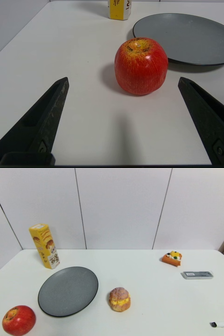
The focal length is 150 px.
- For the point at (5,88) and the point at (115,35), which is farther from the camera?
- the point at (115,35)
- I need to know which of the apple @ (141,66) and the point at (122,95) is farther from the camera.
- the point at (122,95)
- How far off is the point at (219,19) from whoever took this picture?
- 0.43 meters
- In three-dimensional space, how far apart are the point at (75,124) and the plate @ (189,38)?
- 0.31 meters
